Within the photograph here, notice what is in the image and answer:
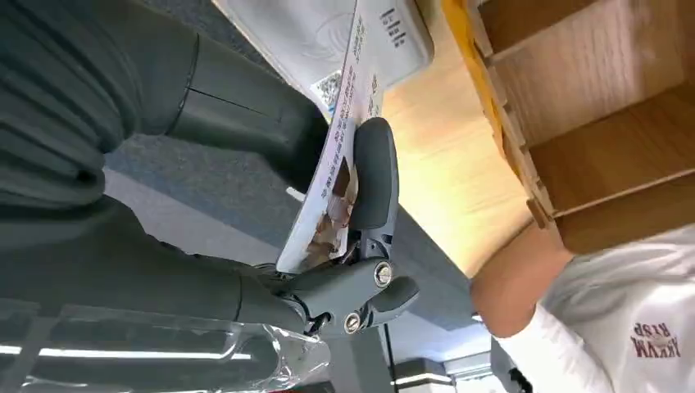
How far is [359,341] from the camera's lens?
1131mm

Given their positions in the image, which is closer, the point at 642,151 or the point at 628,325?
the point at 642,151

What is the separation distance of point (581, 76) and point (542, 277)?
0.37m

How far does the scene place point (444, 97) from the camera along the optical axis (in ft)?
0.96

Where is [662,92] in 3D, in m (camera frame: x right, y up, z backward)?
(0.193, 0.066, -0.215)

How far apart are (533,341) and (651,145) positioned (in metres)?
0.48

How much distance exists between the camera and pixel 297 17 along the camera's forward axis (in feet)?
0.64

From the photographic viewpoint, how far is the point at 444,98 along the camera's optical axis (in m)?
0.29

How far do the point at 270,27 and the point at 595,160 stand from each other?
8.20 inches

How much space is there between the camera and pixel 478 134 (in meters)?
0.33

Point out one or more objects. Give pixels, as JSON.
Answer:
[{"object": "card", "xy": [344, 156]}]

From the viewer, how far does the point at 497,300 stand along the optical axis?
0.55 metres

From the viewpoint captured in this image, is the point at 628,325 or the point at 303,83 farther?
the point at 628,325

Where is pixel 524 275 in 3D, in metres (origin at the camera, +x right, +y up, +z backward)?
(0.253, -0.110, -0.505)

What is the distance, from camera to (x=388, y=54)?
221 mm

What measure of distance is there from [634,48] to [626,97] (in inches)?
1.17

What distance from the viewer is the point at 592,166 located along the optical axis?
214 millimetres
